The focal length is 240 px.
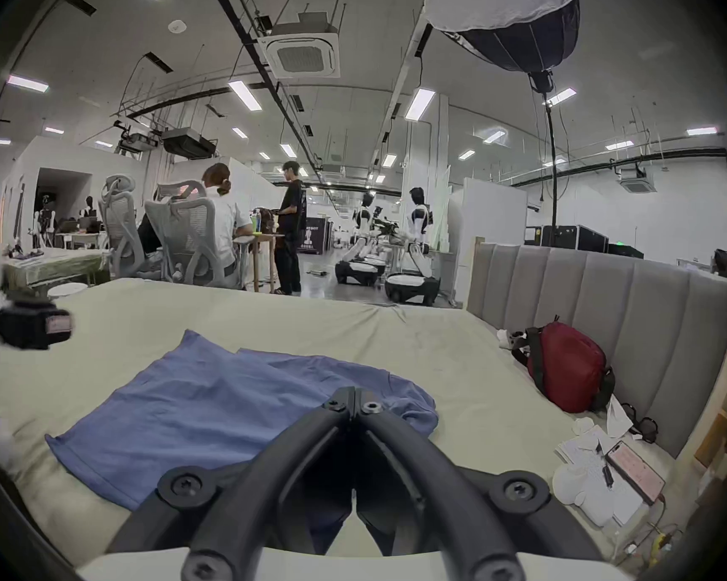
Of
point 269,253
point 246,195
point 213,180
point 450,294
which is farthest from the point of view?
point 246,195

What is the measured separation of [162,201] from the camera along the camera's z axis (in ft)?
3.056

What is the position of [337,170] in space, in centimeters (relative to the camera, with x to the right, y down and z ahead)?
(-91.0, -429.7, 784.9)

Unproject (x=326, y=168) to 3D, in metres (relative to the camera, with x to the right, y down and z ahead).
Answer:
(-1.324, -4.378, 7.833)

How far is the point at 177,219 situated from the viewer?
999mm

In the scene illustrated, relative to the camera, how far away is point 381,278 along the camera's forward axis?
158.24 inches

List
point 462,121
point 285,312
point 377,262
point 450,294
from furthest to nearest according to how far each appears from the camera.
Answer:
point 462,121
point 377,262
point 450,294
point 285,312

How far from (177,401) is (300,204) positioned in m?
2.603

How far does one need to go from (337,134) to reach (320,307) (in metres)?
8.449

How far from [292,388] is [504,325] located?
31.23 inches

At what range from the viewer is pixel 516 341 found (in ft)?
1.978

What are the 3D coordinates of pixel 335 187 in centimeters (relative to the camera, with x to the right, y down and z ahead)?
(-95.8, -351.5, 766.6)

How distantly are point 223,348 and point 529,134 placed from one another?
914.7cm

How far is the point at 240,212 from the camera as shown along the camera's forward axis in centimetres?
152.8

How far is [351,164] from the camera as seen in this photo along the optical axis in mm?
7797

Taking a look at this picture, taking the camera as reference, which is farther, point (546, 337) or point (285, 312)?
point (285, 312)

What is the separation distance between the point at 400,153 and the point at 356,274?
181.89 inches

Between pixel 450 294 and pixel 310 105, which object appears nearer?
pixel 450 294

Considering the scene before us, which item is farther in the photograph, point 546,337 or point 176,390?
point 546,337

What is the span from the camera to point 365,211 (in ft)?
12.030

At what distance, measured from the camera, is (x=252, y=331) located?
2.128 feet

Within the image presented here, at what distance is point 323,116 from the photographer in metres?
6.328

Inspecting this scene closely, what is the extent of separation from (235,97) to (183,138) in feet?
6.218
